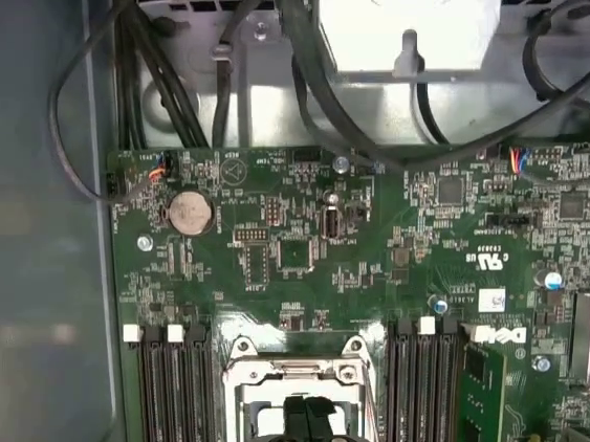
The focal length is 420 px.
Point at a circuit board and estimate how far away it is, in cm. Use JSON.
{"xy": [300, 250], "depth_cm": 20.1}
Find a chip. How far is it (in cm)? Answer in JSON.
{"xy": [452, 191], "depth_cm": 19.6}
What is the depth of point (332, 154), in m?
0.20
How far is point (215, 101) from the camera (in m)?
0.21
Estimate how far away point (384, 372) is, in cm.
20.7
